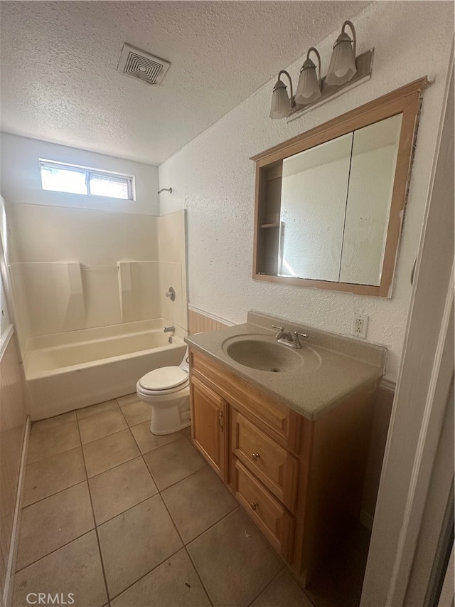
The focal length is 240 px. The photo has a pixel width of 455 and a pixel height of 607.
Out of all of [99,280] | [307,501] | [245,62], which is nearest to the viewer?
[307,501]

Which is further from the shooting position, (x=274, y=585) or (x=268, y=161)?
(x=268, y=161)

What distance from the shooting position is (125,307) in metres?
3.00

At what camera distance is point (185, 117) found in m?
1.85

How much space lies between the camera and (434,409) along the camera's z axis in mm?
591

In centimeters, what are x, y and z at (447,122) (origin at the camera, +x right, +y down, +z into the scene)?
(48, -39, 53)

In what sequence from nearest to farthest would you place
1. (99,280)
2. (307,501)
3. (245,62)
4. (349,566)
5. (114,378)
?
(307,501) → (349,566) → (245,62) → (114,378) → (99,280)

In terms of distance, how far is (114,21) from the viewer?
3.59 ft

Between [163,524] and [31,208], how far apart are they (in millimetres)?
2806

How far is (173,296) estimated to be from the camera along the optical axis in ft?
9.37

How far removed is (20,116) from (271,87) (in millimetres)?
1885

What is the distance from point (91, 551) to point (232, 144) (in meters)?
2.52

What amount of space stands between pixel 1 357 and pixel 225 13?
2.01m

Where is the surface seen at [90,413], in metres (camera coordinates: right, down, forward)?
(-1.22, 0.99, 2.18)

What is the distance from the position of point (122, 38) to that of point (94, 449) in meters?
2.47

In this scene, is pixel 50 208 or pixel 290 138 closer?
pixel 290 138

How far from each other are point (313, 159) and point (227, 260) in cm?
90

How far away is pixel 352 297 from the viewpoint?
1.21 meters

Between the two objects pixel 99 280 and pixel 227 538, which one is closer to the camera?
pixel 227 538

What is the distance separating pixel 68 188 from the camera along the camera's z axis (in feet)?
8.41

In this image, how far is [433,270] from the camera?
1.88ft

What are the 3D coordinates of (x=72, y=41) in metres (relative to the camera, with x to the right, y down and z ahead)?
(-0.76, -1.28, 1.20)

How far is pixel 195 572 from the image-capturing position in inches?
42.8
